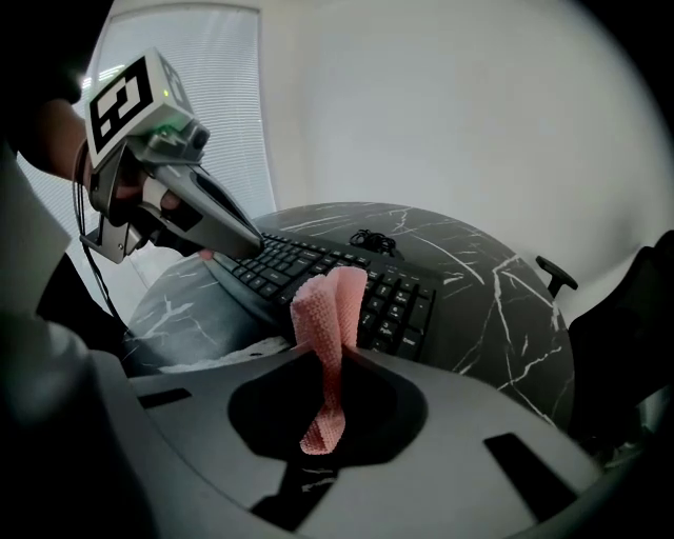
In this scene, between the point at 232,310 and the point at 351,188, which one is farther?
the point at 351,188

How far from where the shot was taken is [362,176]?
33.61 inches

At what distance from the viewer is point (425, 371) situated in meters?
0.06

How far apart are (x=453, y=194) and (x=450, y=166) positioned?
0.12 m

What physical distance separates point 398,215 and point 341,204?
235mm

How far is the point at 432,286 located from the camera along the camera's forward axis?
5.91 inches

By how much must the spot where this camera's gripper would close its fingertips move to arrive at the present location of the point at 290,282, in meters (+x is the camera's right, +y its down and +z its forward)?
(-0.046, -0.036, 0.070)

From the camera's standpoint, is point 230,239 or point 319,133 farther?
point 319,133

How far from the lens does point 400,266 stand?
0.591 feet

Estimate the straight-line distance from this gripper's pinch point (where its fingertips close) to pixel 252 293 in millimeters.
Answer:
113

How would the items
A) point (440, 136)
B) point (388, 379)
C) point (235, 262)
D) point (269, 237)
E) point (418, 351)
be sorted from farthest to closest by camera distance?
1. point (440, 136)
2. point (269, 237)
3. point (235, 262)
4. point (418, 351)
5. point (388, 379)

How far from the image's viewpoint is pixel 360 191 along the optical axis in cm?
91.3

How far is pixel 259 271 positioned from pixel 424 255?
25.2 cm

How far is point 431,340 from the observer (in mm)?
108

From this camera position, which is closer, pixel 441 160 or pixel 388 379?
pixel 388 379

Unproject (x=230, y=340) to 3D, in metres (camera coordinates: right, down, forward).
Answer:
(-0.107, 0.073, 0.133)

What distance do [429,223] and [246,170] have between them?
115.8 cm

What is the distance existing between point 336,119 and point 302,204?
708mm

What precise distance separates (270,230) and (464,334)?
362 mm

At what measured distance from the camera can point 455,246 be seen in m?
0.26

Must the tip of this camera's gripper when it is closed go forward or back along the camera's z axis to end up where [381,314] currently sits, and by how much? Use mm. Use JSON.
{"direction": "forward", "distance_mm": 24}

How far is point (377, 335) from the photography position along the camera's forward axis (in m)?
0.12

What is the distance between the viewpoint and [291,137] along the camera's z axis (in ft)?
3.20

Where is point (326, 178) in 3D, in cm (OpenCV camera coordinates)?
(-7.0, -63.6, 104.4)

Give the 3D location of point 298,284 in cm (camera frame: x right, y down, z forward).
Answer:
(-4.2, 1.9, 17.1)

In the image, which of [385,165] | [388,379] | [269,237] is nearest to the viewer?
[388,379]

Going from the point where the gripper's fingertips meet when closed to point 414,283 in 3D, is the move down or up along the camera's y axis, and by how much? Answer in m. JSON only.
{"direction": "up", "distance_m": 0.036}
